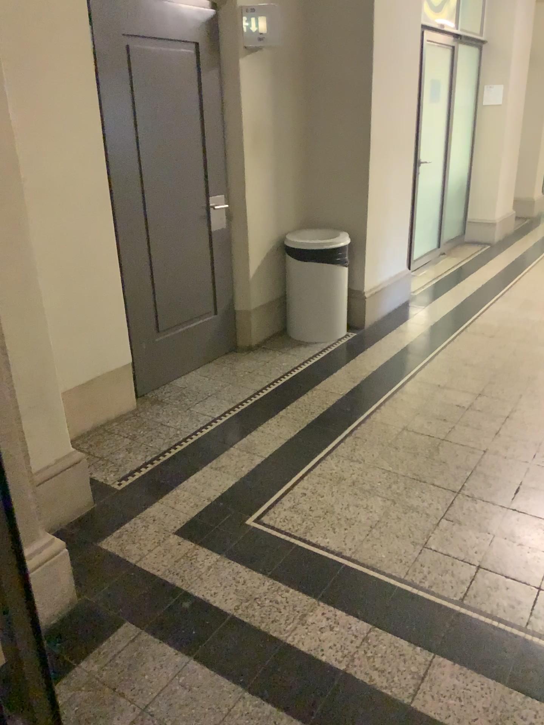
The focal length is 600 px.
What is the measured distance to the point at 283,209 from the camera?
428cm

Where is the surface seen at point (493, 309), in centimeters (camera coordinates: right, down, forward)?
(175, -36, 473)

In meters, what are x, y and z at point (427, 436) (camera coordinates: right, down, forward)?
(0.78, 0.40, 2.98)

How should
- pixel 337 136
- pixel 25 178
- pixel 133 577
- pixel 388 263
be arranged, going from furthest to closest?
pixel 388 263, pixel 337 136, pixel 25 178, pixel 133 577

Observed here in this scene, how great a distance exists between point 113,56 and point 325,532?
2377 mm

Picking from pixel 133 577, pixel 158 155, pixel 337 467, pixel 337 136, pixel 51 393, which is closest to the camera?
pixel 133 577

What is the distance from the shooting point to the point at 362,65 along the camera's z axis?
397 centimetres

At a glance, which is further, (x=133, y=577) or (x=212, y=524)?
(x=212, y=524)

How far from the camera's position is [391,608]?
1.94m

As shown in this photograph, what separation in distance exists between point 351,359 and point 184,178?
1.55 metres

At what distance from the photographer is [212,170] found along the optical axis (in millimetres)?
3672

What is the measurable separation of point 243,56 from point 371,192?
1253mm

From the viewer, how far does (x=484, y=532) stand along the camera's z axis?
7.45 feet

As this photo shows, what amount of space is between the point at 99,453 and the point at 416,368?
78.1 inches

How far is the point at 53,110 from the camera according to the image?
2590 mm

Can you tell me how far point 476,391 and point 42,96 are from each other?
265cm

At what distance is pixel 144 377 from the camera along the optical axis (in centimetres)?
346

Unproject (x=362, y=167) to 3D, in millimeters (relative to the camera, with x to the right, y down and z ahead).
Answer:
(636, -1298, 4156)

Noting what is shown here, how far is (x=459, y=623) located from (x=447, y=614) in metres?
0.04

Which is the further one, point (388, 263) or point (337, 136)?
point (388, 263)

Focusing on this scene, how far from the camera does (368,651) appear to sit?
1779mm

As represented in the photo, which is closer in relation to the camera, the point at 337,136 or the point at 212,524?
the point at 212,524

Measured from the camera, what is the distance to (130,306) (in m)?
3.23
